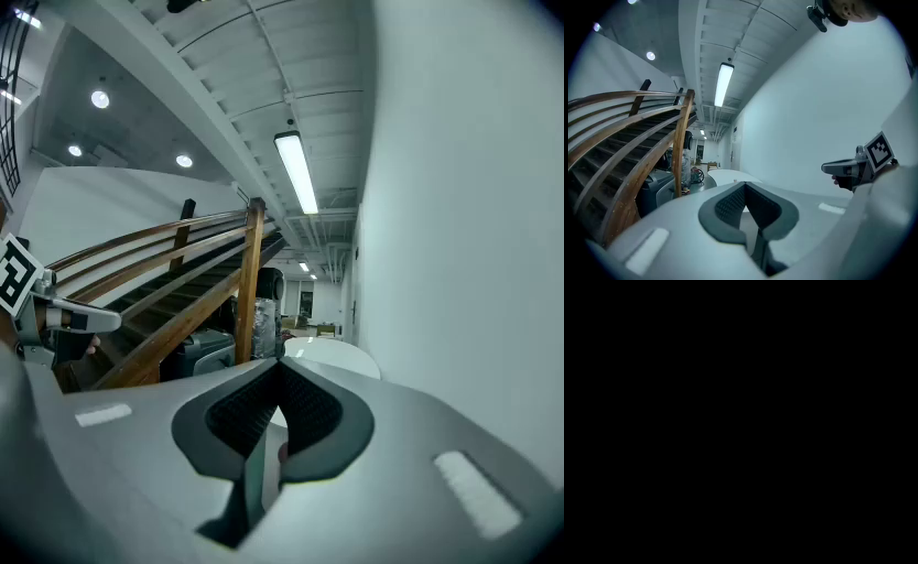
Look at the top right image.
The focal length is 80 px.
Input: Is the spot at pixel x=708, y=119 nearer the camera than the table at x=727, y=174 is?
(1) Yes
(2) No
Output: 2
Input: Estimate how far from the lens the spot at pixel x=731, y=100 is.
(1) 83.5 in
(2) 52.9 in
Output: 1
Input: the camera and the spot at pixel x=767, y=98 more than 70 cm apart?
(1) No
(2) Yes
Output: 2
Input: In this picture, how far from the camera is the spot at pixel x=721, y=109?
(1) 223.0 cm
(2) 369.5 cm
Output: 1
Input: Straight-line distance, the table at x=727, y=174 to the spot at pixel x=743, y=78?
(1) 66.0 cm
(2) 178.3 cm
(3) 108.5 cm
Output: 2
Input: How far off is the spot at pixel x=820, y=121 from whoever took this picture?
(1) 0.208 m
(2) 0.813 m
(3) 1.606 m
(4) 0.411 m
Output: 4
